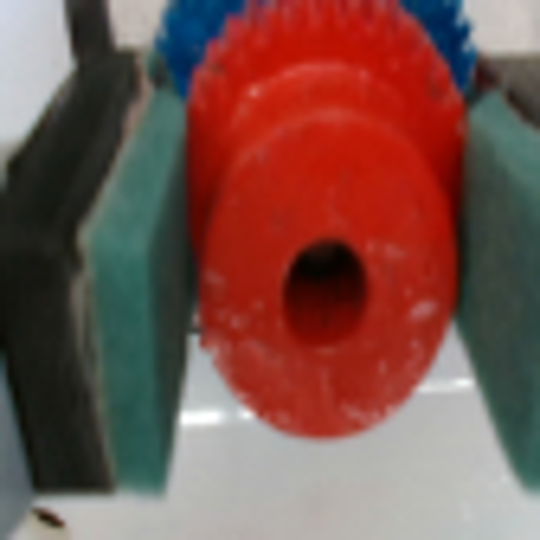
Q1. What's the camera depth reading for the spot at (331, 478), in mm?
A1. 365

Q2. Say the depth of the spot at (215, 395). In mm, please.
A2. 340

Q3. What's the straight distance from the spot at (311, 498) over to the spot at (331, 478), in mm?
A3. 25

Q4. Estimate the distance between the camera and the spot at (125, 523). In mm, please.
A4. 377

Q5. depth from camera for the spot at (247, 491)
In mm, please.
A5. 368

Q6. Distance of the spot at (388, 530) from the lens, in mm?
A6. 382

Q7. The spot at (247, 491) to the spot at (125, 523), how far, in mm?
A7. 113

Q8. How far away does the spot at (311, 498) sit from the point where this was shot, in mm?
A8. 370

